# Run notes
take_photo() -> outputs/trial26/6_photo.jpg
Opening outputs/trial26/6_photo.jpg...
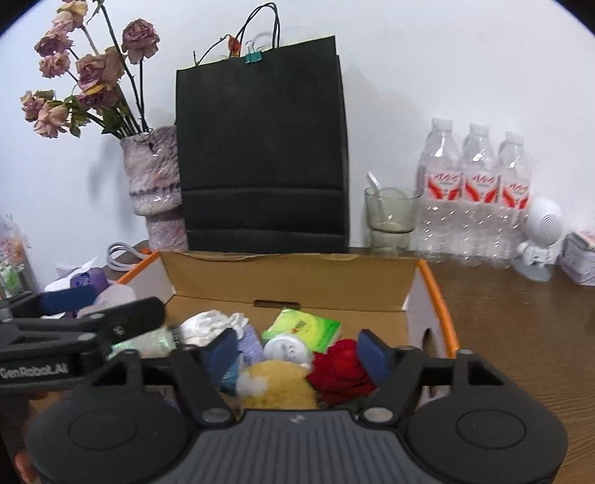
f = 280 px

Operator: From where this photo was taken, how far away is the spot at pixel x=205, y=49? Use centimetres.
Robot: I'd say 36.9 centimeters.
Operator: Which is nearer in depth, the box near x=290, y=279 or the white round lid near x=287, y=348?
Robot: The nearer one is the white round lid.
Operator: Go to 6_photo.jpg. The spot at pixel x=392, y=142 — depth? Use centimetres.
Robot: It's about 38.6 centimeters away.
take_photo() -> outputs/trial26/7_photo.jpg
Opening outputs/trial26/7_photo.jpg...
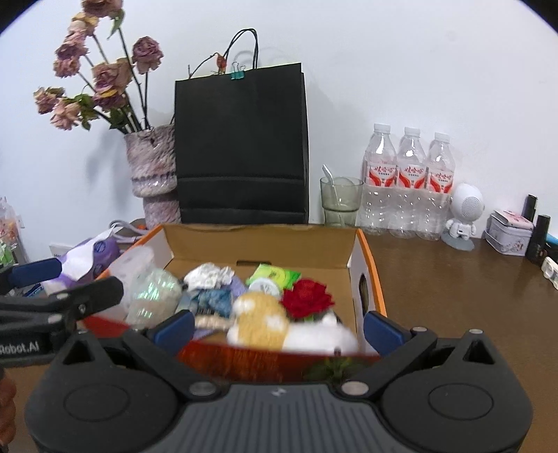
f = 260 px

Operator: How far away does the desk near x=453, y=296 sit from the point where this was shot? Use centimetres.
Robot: The desk near x=453, y=296 sits about 32.4 centimeters away.
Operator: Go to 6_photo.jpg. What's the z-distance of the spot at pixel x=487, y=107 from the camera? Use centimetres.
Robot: The spot at pixel x=487, y=107 sits about 30.3 centimeters away.
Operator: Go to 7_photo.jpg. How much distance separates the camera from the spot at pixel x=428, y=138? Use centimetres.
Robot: 43.1 centimeters or so.
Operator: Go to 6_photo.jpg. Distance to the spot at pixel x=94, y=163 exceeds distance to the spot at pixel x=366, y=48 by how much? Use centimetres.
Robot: 24.9 centimeters behind.
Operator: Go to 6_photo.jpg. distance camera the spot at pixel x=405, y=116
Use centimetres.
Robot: Its depth is about 35.9 centimeters.
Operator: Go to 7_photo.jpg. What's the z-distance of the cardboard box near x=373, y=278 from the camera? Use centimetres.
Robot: Its depth is about 26.0 centimeters.
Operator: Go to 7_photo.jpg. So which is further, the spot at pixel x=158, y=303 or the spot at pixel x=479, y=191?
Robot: The spot at pixel x=479, y=191 is the farther one.
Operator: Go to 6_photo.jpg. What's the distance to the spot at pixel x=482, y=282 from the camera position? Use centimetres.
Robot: Its depth is about 34.5 centimeters.
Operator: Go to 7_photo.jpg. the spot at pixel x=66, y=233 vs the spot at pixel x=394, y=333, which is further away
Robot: That would be the spot at pixel x=66, y=233.
